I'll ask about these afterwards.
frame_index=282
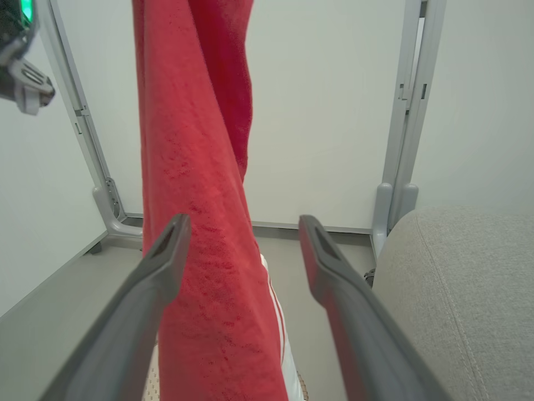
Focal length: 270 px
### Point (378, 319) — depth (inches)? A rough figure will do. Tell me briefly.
Its depth is about 3 inches.

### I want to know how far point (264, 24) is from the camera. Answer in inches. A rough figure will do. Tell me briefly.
The depth is 27 inches.

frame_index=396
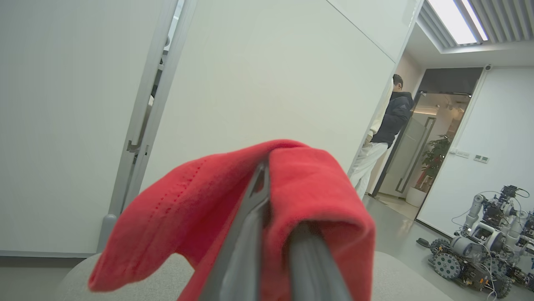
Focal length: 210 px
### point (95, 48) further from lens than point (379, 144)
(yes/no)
no

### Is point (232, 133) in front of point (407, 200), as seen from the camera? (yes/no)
yes

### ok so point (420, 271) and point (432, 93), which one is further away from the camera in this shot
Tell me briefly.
That would be point (432, 93).

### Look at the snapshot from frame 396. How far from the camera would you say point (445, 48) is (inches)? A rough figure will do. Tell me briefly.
About 121 inches from the camera.

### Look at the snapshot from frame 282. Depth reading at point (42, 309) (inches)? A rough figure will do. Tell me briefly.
Somewhere near 29 inches.

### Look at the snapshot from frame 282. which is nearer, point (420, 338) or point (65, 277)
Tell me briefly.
point (420, 338)

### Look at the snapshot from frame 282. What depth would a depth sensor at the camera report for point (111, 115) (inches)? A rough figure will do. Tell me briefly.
Estimated at 34 inches.

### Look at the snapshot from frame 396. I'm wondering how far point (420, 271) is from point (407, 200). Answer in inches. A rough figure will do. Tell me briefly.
Roughly 108 inches.

